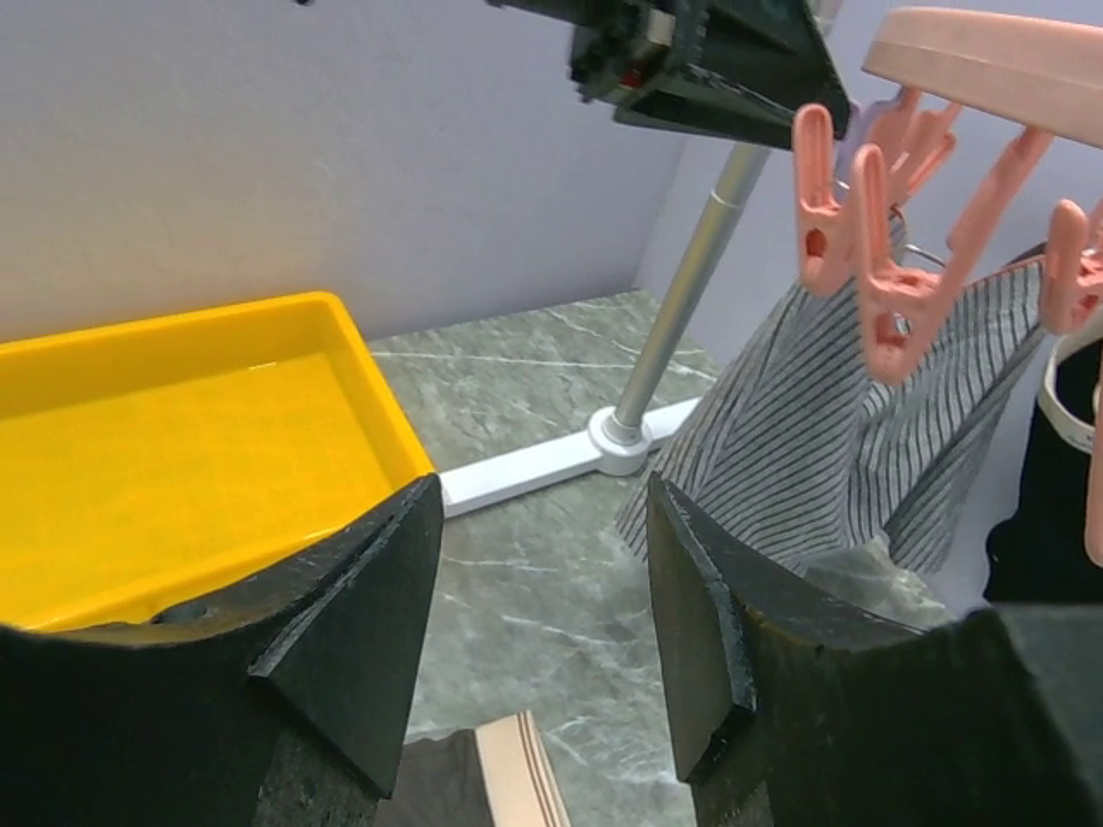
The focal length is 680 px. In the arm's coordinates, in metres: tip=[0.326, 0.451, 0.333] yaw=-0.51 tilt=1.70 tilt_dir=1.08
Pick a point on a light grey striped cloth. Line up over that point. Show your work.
Light grey striped cloth: pixel (810, 457)
Going straight down, the gripper lands: below the image
Gap right in the image ≈ 0.169 m
Gap up in the image ≈ 0.167 m
Image right, in the arm's axes = (cos(yaw), sin(yaw)) = (cos(-0.51), sin(-0.51)) = (0.873, -0.488)
Image up, in the arm's axes = (-sin(yaw), cos(yaw)) = (0.488, 0.873)
Move = gap right × image right + gap up × image up = 0.169 × (0.873, -0.488) + 0.167 × (0.488, 0.873) = (0.229, 0.063) m
Target = tip + move = (0.326, 0.451) + (0.229, 0.063) = (0.555, 0.514) m
Distance to move = √(0.229² + 0.063²) = 0.238 m
Lined up to begin with (within 0.02 m)? 0.238 ≥ 0.02, so no
